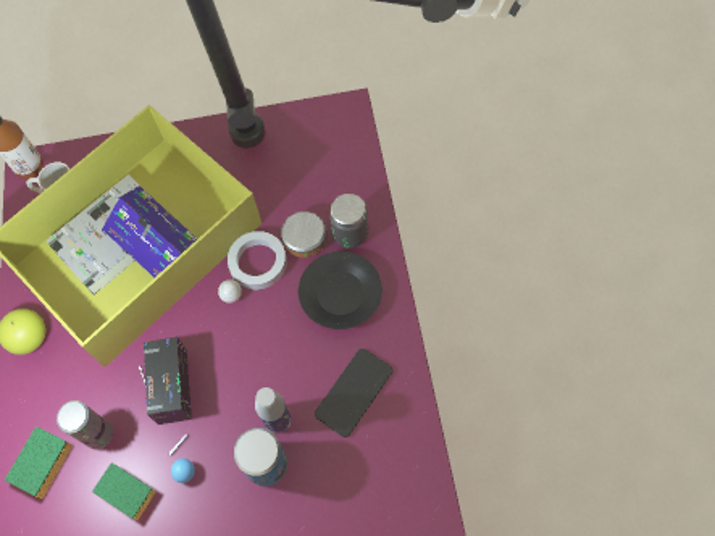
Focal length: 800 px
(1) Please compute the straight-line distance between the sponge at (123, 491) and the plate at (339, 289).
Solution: The distance is about 0.51 meters.
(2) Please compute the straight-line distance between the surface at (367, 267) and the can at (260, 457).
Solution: The distance is about 0.41 meters.
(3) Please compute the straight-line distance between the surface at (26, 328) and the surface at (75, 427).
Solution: The distance is about 0.25 meters.
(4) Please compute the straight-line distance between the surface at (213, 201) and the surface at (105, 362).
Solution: The distance is about 0.38 meters.
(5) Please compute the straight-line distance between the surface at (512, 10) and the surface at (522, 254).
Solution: The distance is about 1.13 meters.
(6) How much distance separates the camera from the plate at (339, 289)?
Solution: Around 1.49 meters.
